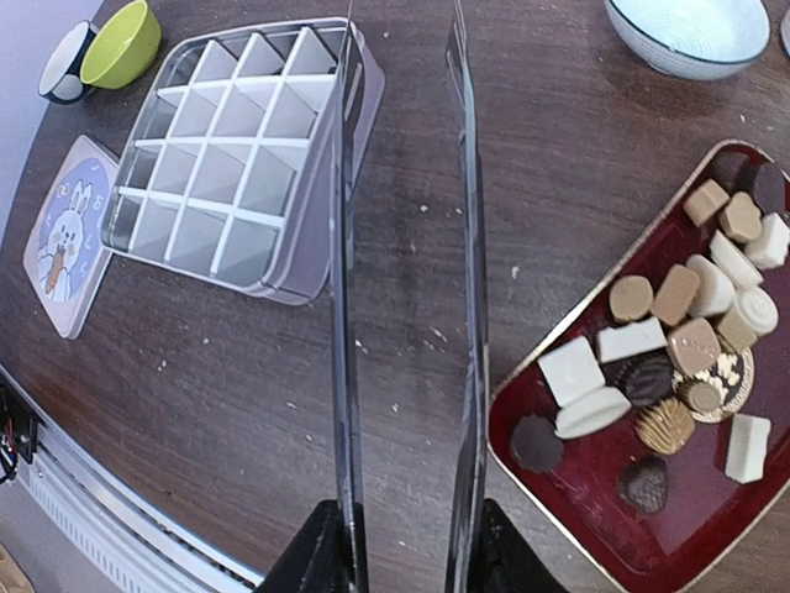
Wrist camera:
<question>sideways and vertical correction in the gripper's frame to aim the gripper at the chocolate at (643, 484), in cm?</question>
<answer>12.3 to the right and 7.4 down</answer>
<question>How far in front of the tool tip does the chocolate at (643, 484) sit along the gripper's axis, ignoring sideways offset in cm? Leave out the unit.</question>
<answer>5.9</answer>
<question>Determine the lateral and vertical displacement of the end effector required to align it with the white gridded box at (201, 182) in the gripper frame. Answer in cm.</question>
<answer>13.3 to the left and 5.4 up</answer>
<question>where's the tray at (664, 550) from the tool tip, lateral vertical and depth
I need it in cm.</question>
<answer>15.1 to the right, 12.1 down and 4.1 forward</answer>
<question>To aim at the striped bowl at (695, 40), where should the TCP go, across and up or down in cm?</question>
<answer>19.5 to the right and 16.3 up</answer>
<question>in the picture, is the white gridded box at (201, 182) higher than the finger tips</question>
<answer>yes</answer>
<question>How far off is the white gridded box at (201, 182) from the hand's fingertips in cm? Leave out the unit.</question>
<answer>24.1</answer>
